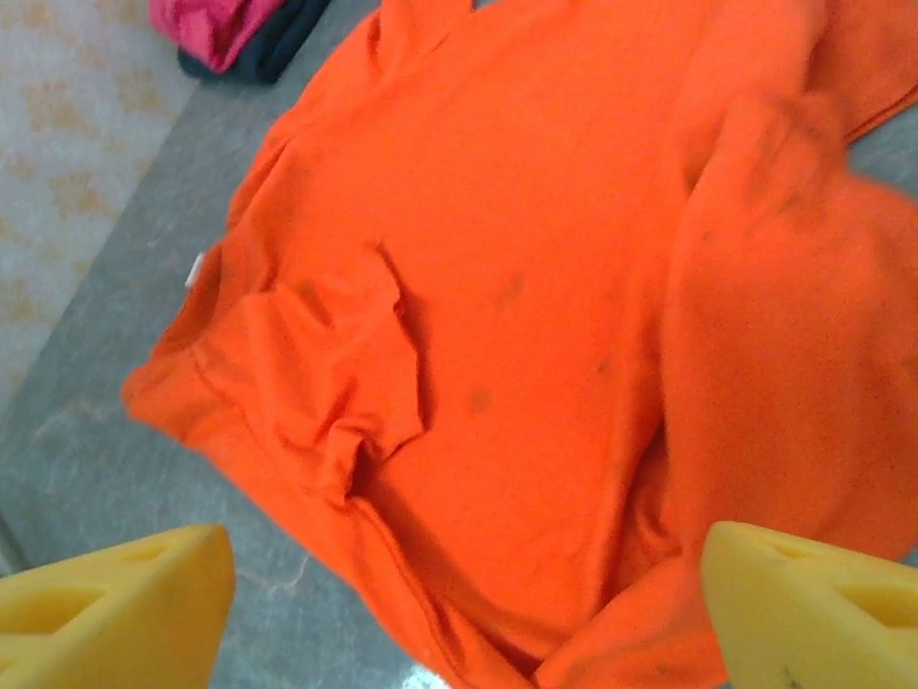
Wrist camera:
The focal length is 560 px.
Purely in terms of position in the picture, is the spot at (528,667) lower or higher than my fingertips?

lower

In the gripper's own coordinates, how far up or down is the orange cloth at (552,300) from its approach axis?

3.2 cm down

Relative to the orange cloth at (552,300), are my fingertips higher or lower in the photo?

lower

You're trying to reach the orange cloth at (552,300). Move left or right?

right

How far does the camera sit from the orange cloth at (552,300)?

27.9 cm

